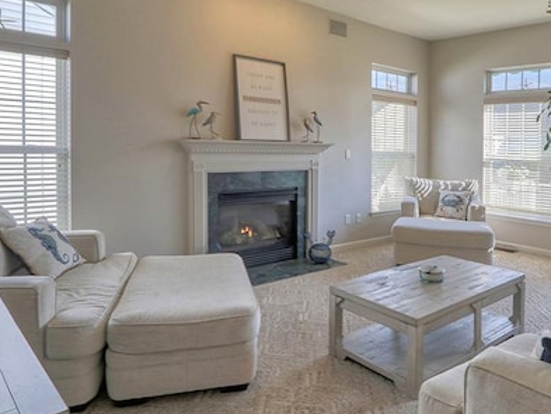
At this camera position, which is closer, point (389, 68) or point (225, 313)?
point (225, 313)

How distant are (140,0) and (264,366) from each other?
10.5 feet

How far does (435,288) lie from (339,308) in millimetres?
596

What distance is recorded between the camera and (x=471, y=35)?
594cm

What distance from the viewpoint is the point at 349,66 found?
18.3 ft

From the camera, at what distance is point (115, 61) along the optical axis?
4.00m

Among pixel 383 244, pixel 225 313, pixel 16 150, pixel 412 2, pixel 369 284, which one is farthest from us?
pixel 383 244

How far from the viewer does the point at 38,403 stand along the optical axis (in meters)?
0.99

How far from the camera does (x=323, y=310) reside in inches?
142

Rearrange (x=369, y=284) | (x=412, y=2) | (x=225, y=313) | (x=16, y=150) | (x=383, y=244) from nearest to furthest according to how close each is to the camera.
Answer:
(x=225, y=313)
(x=369, y=284)
(x=16, y=150)
(x=412, y=2)
(x=383, y=244)

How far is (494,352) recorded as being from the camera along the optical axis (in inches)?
51.3

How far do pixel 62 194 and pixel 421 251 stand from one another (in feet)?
11.0

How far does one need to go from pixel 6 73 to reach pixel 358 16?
3665 millimetres

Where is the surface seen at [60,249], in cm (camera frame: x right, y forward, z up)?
(-133, 310, -27)

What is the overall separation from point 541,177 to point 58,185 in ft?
17.2

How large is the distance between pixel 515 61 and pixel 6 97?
538 cm

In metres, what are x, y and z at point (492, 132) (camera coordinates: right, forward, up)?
(2.93, 5.83, 1.00)

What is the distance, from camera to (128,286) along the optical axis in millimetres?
2809

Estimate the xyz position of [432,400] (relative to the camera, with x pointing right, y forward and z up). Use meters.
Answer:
(0.51, 1.41, -0.63)

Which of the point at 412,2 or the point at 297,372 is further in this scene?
the point at 412,2

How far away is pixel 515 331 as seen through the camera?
290 cm

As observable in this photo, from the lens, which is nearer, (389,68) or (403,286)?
(403,286)

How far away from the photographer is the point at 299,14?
506 centimetres
